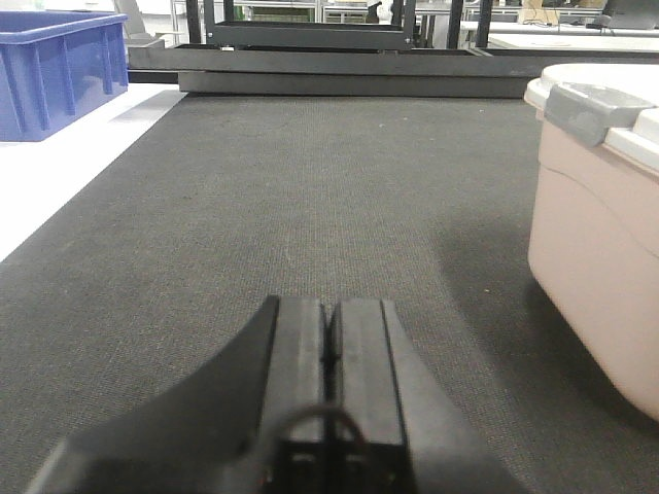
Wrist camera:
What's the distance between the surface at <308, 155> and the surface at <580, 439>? ~473mm
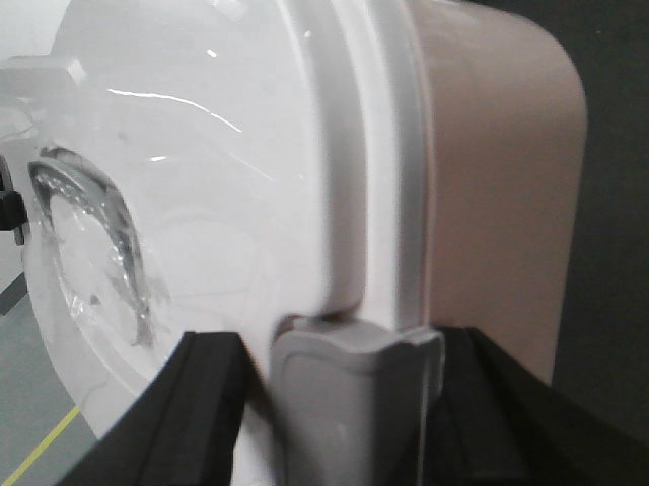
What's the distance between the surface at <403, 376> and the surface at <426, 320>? ~14mm
